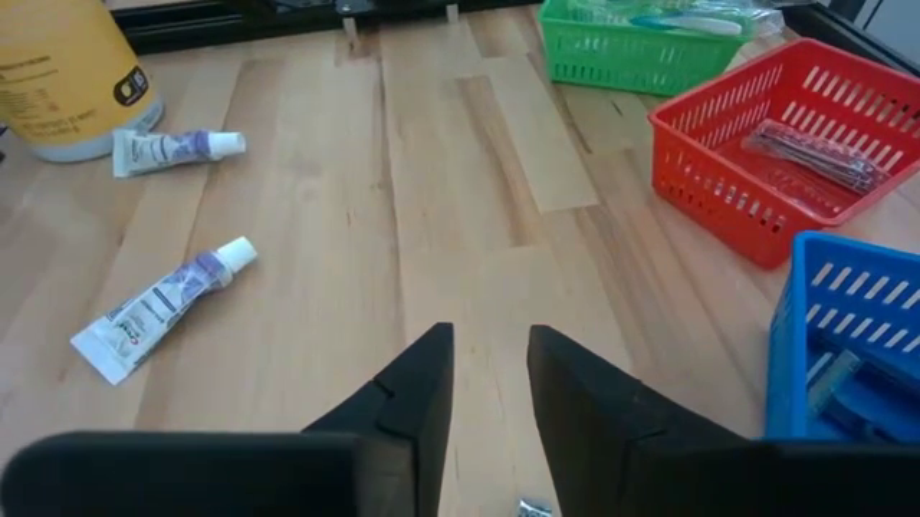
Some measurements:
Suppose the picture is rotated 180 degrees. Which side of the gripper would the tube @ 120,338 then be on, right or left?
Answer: right
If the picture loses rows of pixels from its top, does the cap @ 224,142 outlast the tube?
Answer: no
